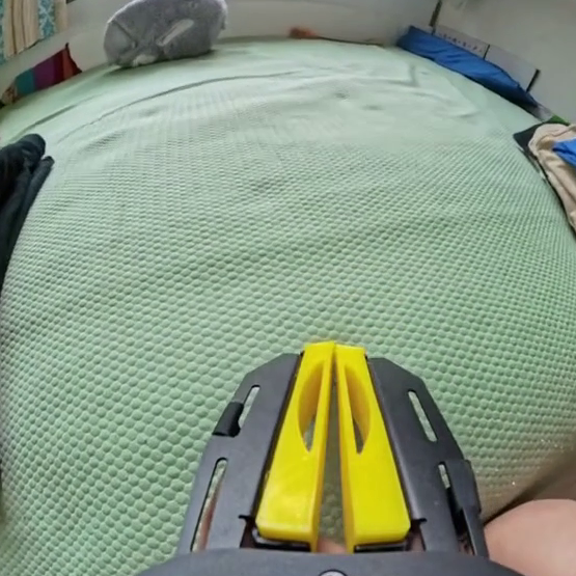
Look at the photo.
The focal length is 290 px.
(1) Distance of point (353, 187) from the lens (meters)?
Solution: 0.266 meters
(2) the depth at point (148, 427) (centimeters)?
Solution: 14.2 centimeters
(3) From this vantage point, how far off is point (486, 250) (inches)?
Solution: 8.7 inches
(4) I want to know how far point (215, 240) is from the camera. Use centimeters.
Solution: 22.3 centimeters
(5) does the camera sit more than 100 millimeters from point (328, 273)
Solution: yes
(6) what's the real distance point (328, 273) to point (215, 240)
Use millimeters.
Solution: 89 millimeters
